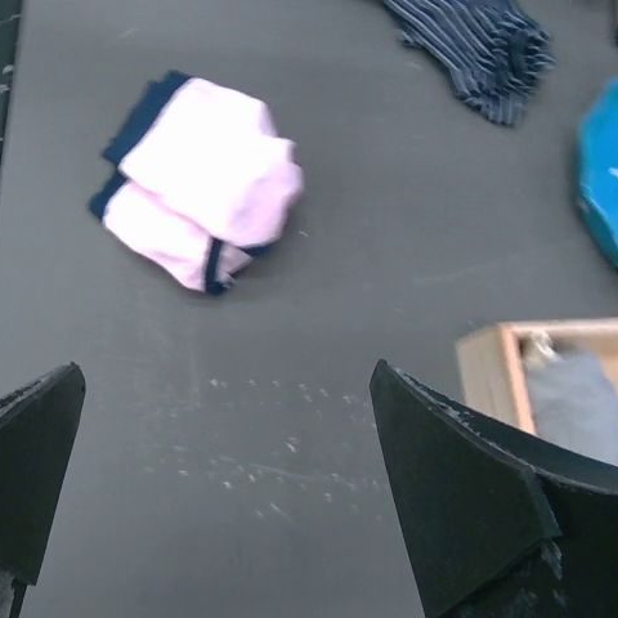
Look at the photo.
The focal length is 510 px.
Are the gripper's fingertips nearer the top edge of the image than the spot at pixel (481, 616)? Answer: yep
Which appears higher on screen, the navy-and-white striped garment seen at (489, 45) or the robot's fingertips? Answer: the navy-and-white striped garment seen at (489, 45)
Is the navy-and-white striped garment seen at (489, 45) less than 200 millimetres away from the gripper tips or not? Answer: nope
